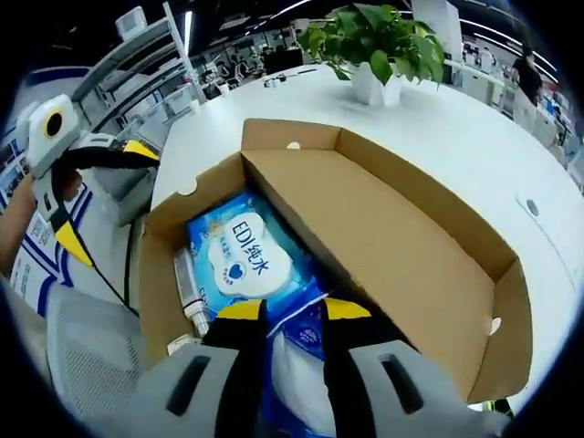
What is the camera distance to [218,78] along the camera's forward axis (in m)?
4.01

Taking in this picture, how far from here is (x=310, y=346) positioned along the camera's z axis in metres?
0.11

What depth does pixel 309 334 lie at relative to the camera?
0.11m

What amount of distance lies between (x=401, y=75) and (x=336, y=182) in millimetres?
342

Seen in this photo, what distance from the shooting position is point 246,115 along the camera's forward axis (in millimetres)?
582

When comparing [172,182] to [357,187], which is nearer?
[357,187]

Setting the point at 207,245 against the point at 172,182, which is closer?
the point at 207,245

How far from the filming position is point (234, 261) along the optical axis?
6.91 inches

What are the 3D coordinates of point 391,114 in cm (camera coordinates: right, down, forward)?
(23.8, -24.3, 37.2)

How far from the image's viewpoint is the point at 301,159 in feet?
0.72

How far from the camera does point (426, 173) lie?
17.2cm

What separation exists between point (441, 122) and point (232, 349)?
1.755 ft

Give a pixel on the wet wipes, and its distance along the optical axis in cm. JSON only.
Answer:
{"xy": [242, 260], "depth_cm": 17.3}

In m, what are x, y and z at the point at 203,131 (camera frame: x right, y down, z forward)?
(-0.329, -0.311, 0.611)

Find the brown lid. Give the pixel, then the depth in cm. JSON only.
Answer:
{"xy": [401, 246], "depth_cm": 12.2}

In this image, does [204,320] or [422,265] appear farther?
[204,320]

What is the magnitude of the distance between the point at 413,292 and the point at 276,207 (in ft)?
0.45

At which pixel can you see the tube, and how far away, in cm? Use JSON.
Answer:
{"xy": [190, 297], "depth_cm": 17.0}

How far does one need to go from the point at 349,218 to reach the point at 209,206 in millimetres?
170

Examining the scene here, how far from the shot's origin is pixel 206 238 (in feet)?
0.69
